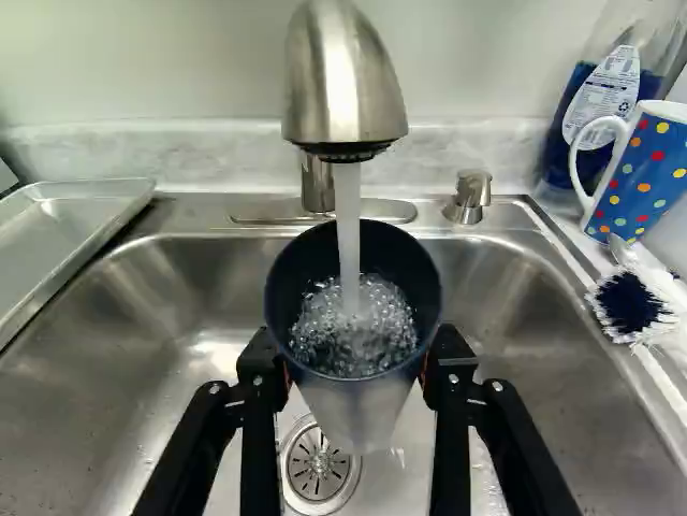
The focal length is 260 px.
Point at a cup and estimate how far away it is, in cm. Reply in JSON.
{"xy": [642, 182], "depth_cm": 25.3}
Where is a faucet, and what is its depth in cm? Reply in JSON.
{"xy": [473, 183], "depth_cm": 31.3}
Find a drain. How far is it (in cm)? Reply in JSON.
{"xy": [320, 475], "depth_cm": 33.2}
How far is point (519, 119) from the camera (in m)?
0.366
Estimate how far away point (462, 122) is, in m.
0.363
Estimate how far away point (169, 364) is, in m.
0.391
